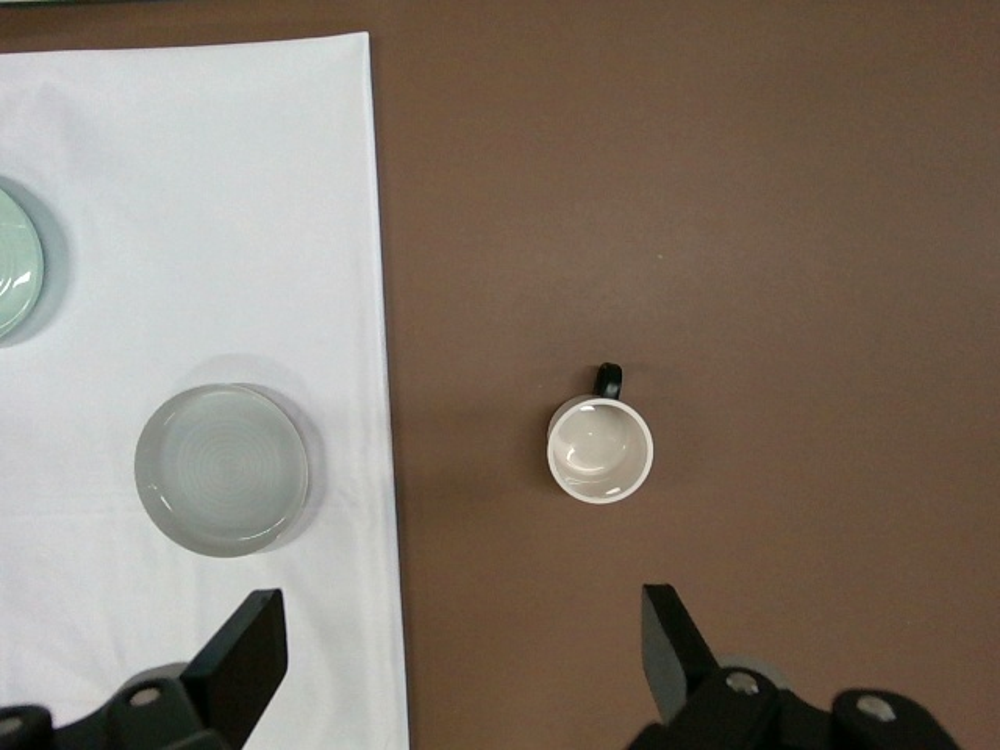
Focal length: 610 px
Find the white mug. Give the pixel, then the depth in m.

(600, 452), 0.628 m

